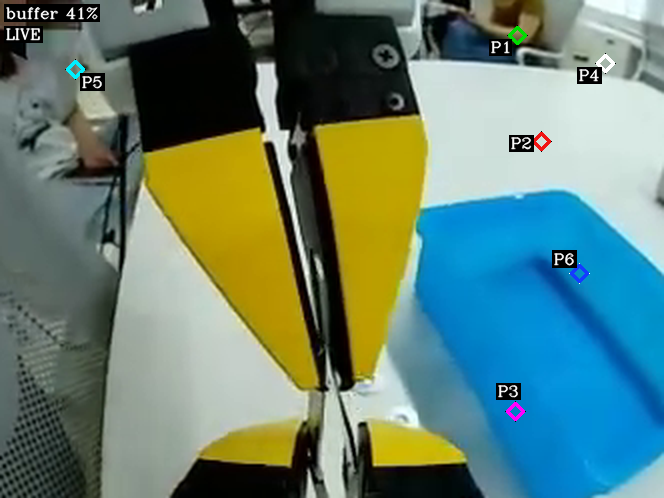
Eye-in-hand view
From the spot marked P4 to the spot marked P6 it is 125.7 inches.
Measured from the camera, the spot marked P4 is 95.9 inches away.
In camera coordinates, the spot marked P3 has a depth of 6.1 inches.
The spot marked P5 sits 32.7 inches from the camera.
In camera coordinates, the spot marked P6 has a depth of 9.3 inches.
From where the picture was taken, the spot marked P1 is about 66.4 inches away.
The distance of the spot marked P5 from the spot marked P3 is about 43.2 inches.
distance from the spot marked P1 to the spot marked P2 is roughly 64.7 inches
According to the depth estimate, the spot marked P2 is 17.7 inches from the camera.
